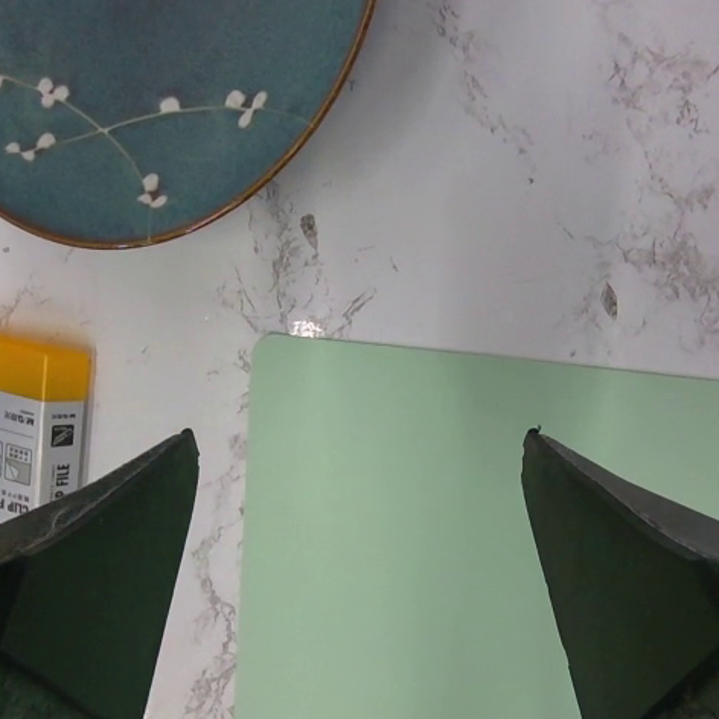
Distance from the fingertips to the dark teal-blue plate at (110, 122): 18.4 cm.
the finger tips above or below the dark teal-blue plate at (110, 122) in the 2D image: Below.
